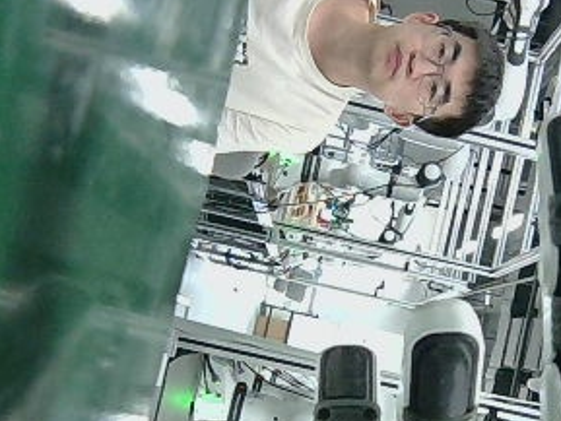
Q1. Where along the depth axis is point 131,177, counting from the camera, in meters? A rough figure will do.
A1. about 0.16 meters

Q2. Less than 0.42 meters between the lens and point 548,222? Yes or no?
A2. yes

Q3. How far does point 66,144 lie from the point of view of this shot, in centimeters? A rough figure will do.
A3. about 12 centimeters

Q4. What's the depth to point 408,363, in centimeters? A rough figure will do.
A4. about 21 centimeters

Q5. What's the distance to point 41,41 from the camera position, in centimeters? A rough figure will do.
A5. about 10 centimeters

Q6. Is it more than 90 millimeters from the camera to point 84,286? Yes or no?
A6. yes

